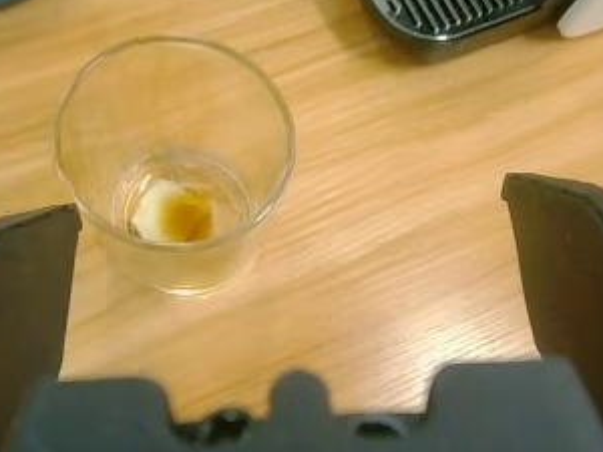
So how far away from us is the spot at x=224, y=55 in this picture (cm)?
19.3 cm.
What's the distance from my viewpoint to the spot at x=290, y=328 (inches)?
9.8 in.
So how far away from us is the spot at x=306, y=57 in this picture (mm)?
289 mm.
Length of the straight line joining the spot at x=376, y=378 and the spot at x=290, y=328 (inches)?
1.6 in.
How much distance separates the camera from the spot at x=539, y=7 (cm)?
28.7 cm.
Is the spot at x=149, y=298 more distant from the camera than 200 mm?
Yes.
